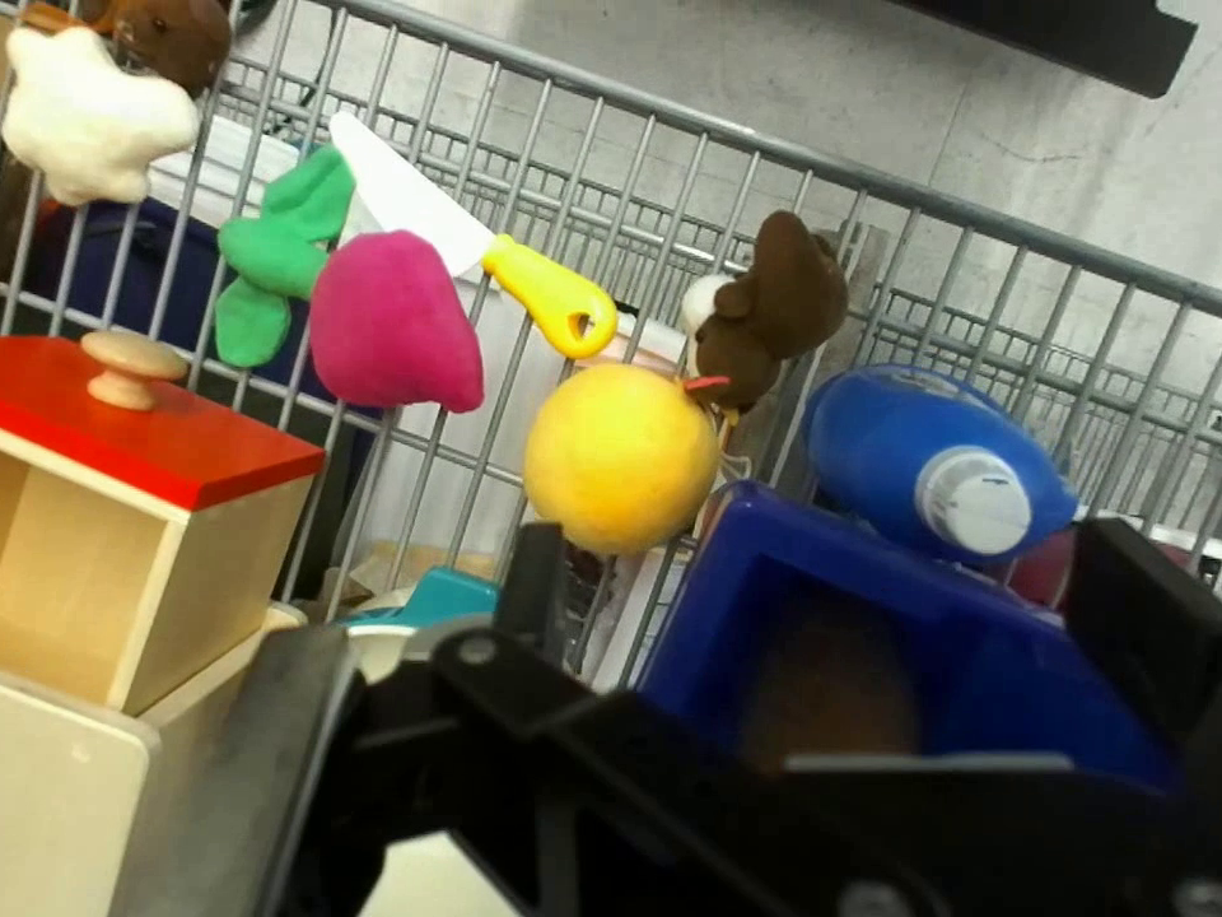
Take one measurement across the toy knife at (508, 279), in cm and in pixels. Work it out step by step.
True size ≈ 11.5 cm
Edges: (350, 169), (604, 346)
Apparent size = √((604 − 350)² + (346 − 169)²) = 310 px
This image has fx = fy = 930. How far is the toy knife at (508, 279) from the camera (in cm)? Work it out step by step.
Distance from the camera = focal length × true size ÷ apparent size = 930 × 11.5 ÷ 310 = 34.5 cm
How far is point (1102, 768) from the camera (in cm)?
26.2
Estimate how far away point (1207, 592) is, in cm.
13.0
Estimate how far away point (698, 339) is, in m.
0.321
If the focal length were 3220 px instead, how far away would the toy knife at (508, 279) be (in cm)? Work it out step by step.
Distance from the camera = focal length × true size ÷ apparent size = 3220 × 11.5 ÷ 310 = 119.5 cm
